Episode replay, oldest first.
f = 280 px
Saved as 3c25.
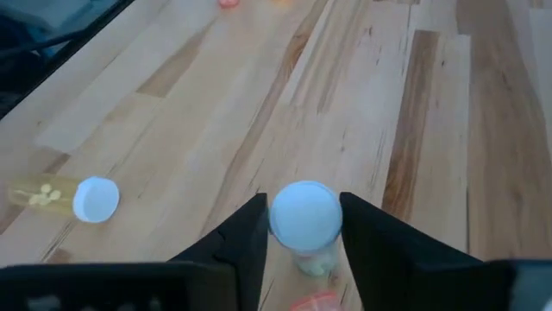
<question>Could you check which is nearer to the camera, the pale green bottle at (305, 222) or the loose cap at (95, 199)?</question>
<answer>The pale green bottle.</answer>
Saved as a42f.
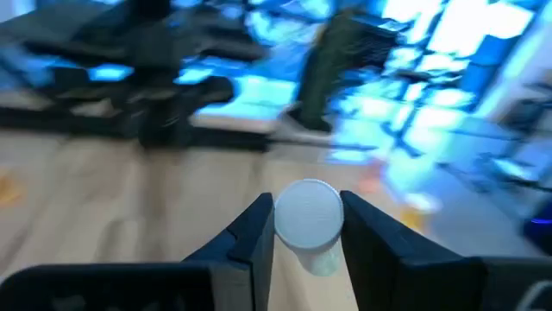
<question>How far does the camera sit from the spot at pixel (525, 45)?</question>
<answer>137.3in.</answer>
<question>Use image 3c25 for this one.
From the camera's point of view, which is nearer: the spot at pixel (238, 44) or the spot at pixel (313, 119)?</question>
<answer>The spot at pixel (313, 119).</answer>
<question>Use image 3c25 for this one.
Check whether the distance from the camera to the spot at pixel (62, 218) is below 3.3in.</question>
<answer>No.</answer>
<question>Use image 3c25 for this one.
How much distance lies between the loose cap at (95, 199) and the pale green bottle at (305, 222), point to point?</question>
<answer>5.3in.</answer>
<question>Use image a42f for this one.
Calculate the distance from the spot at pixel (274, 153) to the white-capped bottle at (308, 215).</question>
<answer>19.7in.</answer>
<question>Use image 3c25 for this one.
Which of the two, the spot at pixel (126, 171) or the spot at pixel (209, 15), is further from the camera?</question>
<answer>The spot at pixel (209, 15).</answer>
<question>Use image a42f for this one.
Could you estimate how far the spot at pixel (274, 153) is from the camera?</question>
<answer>23.6in.</answer>
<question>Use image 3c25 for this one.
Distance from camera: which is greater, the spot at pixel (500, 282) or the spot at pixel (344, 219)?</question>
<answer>The spot at pixel (344, 219).</answer>
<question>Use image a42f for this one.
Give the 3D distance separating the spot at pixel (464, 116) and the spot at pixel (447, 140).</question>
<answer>25.3in.</answer>
